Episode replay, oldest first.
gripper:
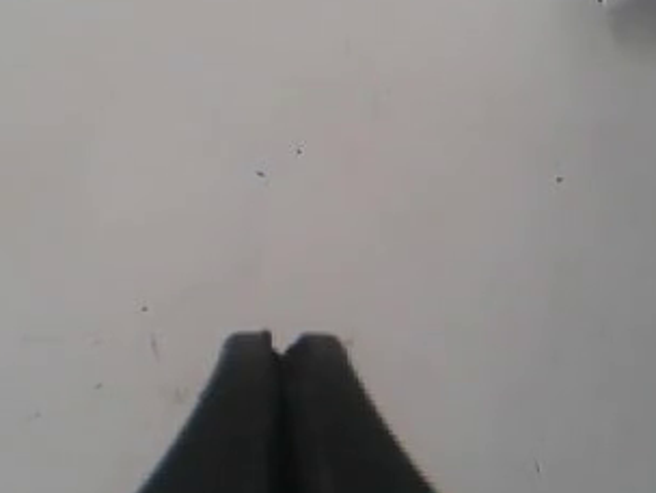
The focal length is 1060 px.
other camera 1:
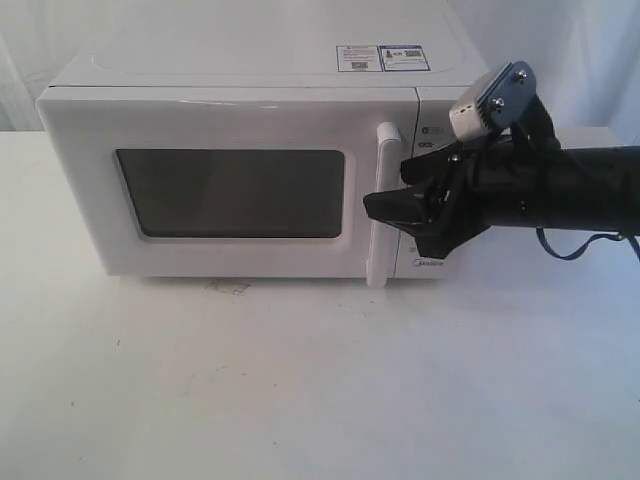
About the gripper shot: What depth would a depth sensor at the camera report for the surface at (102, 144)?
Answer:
Approx. 0.326 m.
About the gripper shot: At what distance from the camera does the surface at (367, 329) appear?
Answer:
Approx. 0.283 m.
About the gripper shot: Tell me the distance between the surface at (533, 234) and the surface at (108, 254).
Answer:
Approx. 0.120 m.
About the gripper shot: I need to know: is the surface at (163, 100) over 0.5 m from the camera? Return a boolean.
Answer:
False
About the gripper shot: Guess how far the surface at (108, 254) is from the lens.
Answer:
Approx. 0.296 m.
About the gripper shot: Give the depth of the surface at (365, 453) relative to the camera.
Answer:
Approx. 0.092 m.
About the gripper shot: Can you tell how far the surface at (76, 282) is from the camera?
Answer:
Approx. 0.289 m.
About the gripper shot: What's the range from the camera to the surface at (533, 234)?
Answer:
Approx. 0.308 m.
